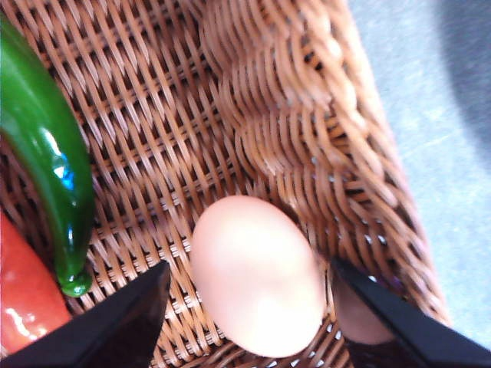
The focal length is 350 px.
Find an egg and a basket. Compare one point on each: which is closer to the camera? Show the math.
Egg: at (258, 277), depth ≈ 11.7 cm
Basket: at (203, 101), depth ≈ 14.2 cm
Comparison: 11.7 < 14.2
Answer: egg
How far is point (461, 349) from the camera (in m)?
0.071
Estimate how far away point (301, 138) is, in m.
0.116
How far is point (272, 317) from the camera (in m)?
0.116
